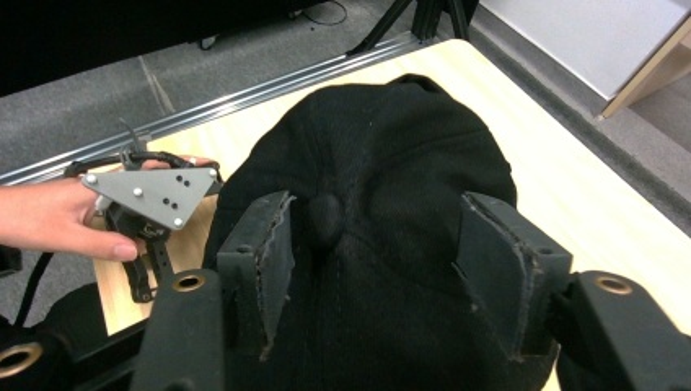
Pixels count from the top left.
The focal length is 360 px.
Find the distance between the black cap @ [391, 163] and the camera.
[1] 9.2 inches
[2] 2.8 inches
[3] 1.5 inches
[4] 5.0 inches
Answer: [4]
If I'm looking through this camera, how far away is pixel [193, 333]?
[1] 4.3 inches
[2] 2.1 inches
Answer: [2]
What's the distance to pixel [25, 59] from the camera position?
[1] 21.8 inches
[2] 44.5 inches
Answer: [2]
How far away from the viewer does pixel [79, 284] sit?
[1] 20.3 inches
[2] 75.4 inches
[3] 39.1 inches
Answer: [3]
